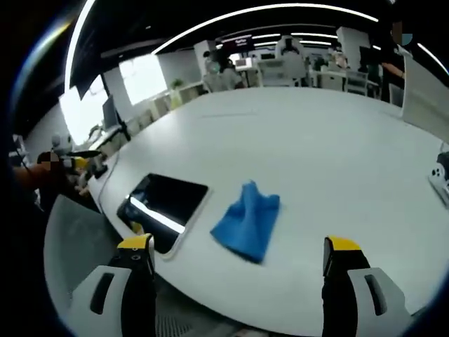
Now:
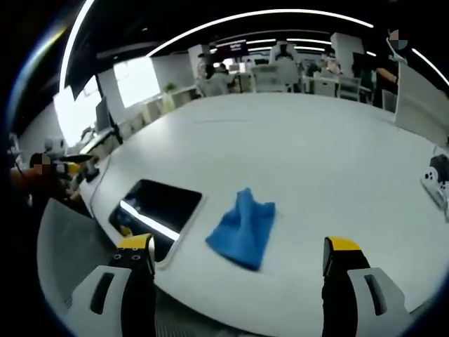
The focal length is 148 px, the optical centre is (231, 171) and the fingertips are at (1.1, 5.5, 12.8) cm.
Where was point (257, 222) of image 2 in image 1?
[261, 214]
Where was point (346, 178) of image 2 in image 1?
[352, 173]
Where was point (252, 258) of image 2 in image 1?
[256, 250]
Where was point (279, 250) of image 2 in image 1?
[283, 243]
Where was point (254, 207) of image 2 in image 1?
[258, 199]
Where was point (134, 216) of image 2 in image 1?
[141, 210]
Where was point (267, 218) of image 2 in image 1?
[271, 210]
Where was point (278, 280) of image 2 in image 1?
[280, 274]
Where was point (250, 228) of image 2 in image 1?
[254, 220]
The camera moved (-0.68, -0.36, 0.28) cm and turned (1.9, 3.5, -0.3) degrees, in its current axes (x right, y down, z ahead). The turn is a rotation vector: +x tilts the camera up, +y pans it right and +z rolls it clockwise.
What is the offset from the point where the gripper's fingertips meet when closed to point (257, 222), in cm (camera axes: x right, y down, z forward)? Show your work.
Same point in image 1: (261, 214)
Lens distortion: small
With the camera's turn undone = (261, 214) rotated by (-1.9, -3.5, 0.3) degrees = (252, 219)
Shift in x = 252 - 257 = -5 px, too small to triangulate
Estimated depth ≈ 21.1 cm
Right of the camera ≈ 3.9 cm
Down from the camera ≈ 7.6 cm
From the fingertips = (right, down, depth) - fingertips = (3.9, 7.6, 21.1) - (1.1, 5.5, 12.8) = (2.8, 2.1, 8.3) cm
If I closed now, would that point be between the fingertips? no
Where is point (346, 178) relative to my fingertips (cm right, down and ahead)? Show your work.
Same point in image 1: (352, 173)
Lens distortion: too large to triangulate
Estimated depth ≈ 24.6 cm
Right of the camera ≈ 24.6 cm
Down from the camera ≈ 1.5 cm
From the fingertips = (right, down, depth) - fingertips = (24.6, 1.5, 24.6) - (1.1, 5.5, 12.8) = (23.5, -4.0, 11.8) cm
If I closed now, would that point be between the fingertips? no
